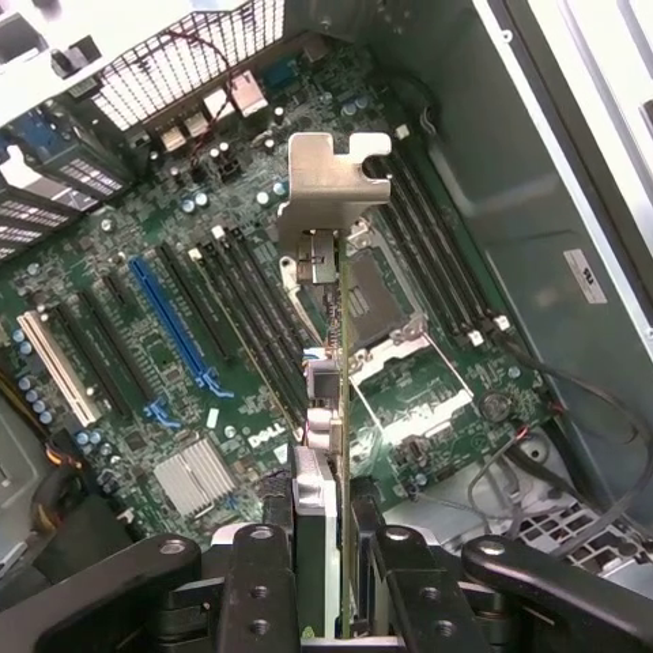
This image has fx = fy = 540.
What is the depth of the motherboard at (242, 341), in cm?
37.1
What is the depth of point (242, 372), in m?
0.372
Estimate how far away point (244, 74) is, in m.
0.324
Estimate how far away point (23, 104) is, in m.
0.210
